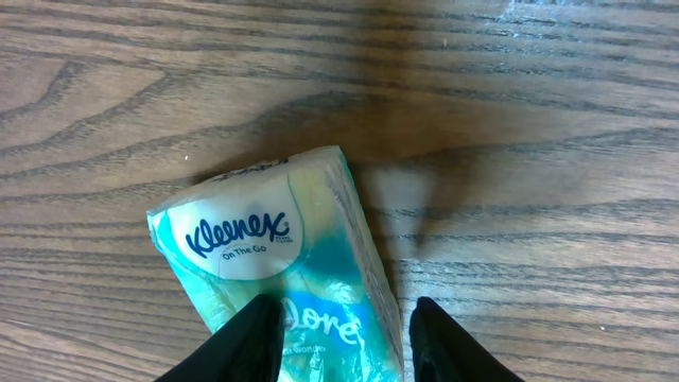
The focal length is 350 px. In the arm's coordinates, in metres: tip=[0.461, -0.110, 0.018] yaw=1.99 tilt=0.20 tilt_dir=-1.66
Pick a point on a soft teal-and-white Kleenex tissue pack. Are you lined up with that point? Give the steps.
Soft teal-and-white Kleenex tissue pack: at (265, 244)
Going straight down, the gripper lands at: (336, 313)
Error right in the picture ≈ -0.017 m
Error up in the picture ≈ 0.023 m
Picture right, in the arm's axes = (cos(yaw), sin(yaw)) = (cos(1.99), sin(1.99)) = (-0.407, 0.913)
Picture up, in the arm's axes = (-sin(yaw), cos(yaw)) = (-0.913, -0.407)
Move = error right · picture right + error up · picture up = -0.017 · (-0.407, 0.913) + 0.023 · (-0.913, -0.407) = (-0.014, -0.025) m
Target = tip + move = (0.461, -0.110) + (-0.014, -0.025) = (0.447, -0.135) m
Distance to move = √((-0.014)² + (-0.025)²) = 0.029 m
Lined up (within 0.02 m)? 0.029 ≥ 0.02, so no
